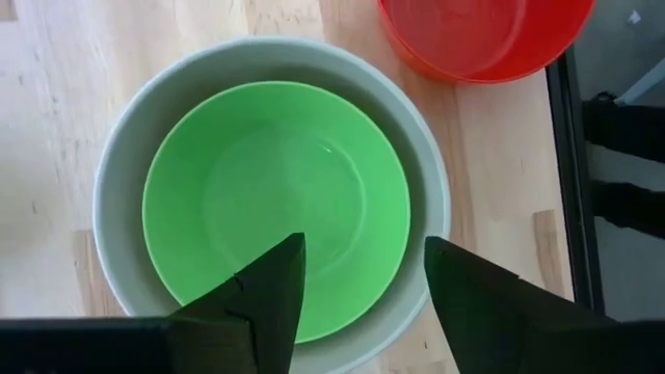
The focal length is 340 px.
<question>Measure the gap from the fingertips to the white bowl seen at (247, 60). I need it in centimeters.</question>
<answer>9.4</answer>
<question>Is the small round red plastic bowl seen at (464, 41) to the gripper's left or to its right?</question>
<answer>right</answer>
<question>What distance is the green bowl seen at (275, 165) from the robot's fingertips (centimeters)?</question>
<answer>10.3</answer>
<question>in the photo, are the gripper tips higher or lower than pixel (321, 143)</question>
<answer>lower</answer>
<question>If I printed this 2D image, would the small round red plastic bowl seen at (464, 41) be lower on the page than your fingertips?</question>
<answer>no</answer>
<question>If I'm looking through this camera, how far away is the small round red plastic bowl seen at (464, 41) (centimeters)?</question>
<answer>21.4</answer>
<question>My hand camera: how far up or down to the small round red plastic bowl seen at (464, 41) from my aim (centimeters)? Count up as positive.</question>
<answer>7.2</answer>
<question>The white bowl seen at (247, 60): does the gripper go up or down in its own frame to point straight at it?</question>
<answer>up</answer>
